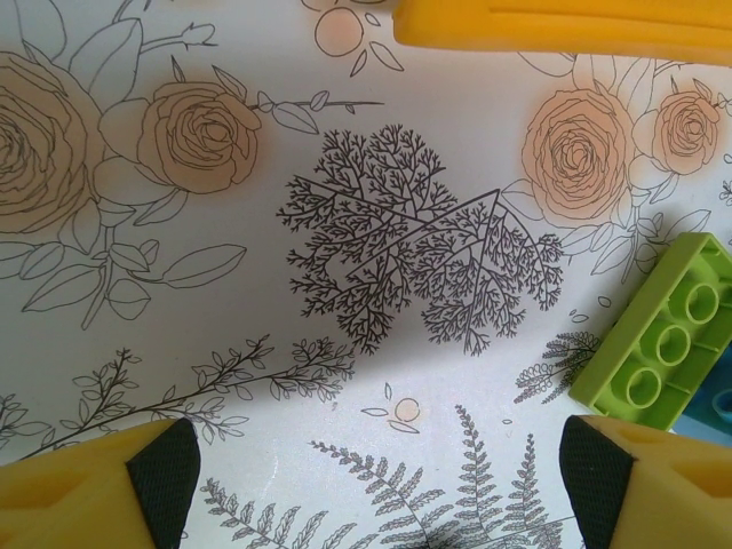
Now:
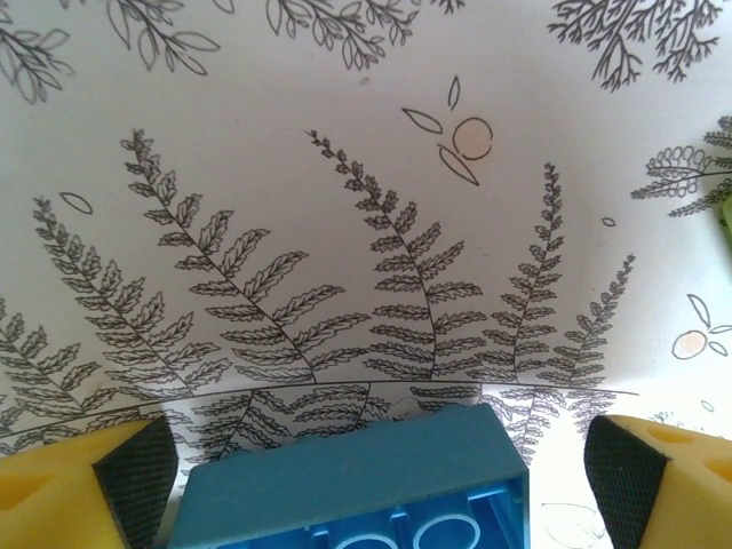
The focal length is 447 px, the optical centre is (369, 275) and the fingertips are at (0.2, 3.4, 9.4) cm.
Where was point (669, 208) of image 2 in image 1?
[541, 400]
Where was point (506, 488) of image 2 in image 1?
out of view
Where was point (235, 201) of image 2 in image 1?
[274, 497]
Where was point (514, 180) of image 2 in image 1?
[439, 421]
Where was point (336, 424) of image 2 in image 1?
out of view
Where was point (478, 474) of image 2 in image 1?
out of view
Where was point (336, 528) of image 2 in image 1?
out of view
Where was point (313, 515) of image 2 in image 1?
out of view
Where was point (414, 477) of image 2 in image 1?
out of view
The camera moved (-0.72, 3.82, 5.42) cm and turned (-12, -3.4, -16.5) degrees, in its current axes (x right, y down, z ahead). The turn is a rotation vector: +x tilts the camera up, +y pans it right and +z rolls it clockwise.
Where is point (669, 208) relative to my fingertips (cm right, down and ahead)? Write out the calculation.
In image 1: (541, 400)
Lens distortion: small
With the camera's turn undone = (541, 400) rotated by (12, 3.4, 16.5) degrees = (534, 352)
Parallax in y = 352 − 208 = 144 px
Pixels from centre = 352 − 275 = 77 px
Depth = (focal length × move down − pixels from centre × move ahead) / parallax = (447 × 3.82 − 77 × 5.42) / 144 = (1707.54 − 417.34) / 144 = 1290.2 / 144 = 9.0 cm
Right of the camera = (x − centre x) × depth / focal length = (669 − 369) × 9.0 / 447 = 6.0 cm
Down from the camera = (y − centre y) × depth / focal length = (208 − 275) × 9.0 / 447 = -1.3 cm
Offset = (right, down, depth) − fingertips = (6.0, -1.3, 9.0) − (0.2, 3.4, 9.4) = (5.8, -4.7, -0.4) cm
Between the fingers? no
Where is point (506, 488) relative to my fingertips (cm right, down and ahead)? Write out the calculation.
In image 1: out of view, so can't triangulate
Estimated depth ≈ 8.4 cm
Right of the camera = (x − centre x) × depth / focal length = (506 − 369) × 8.4 / 447 = 2.6 cm
Down from the camera = (y − centre y) × depth / focal length = (488 − 275) × 8.4 / 447 = 4.0 cm
Offset = (right, down, depth) − fingertips = (2.6, 4.0, 8.4) − (0.2, 3.4, 9.4) = (2.4, 0.6, -1.0) cm
Between the fingers? maybe
